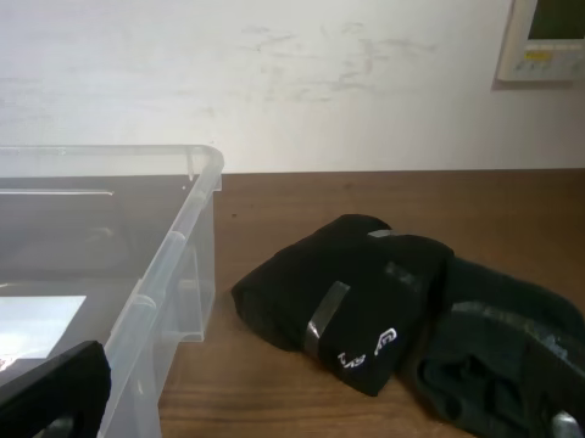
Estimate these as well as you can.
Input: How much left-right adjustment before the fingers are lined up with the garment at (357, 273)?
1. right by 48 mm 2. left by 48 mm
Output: 1.
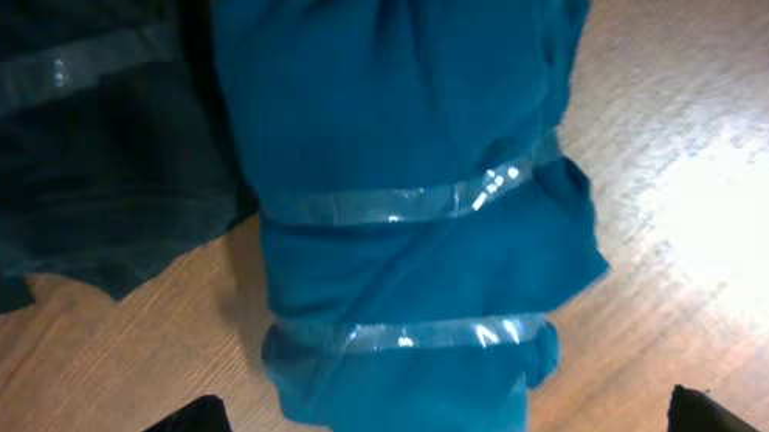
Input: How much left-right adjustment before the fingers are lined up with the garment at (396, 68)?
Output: left by 10 mm
